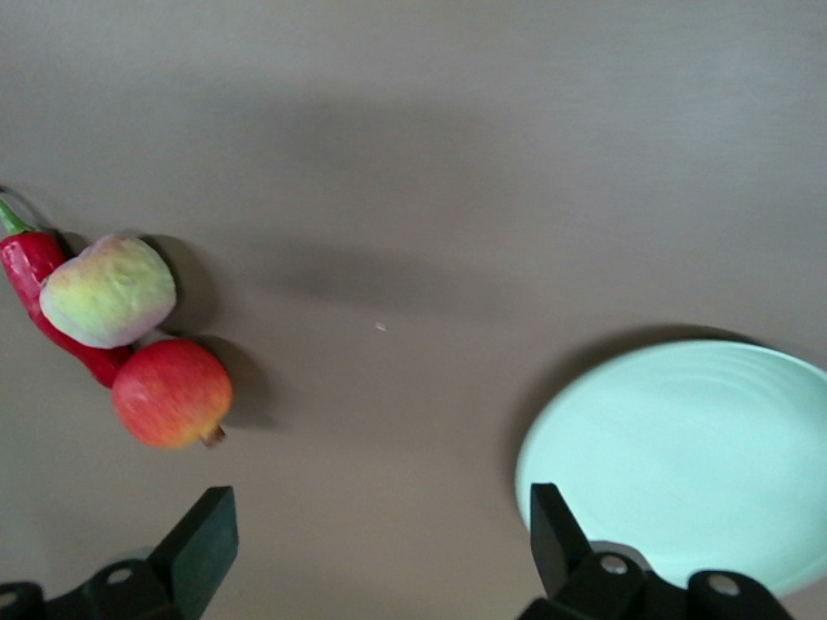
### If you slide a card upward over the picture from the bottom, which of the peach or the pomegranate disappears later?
the peach

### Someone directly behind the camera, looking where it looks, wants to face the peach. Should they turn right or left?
left

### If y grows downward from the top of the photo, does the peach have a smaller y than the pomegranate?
yes

